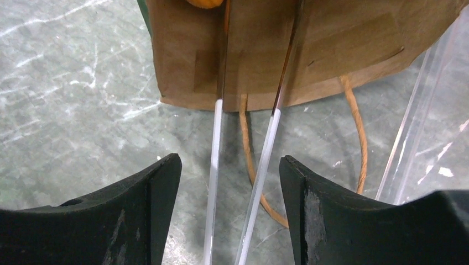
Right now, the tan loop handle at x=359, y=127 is 10 centimetres from the gripper tips.
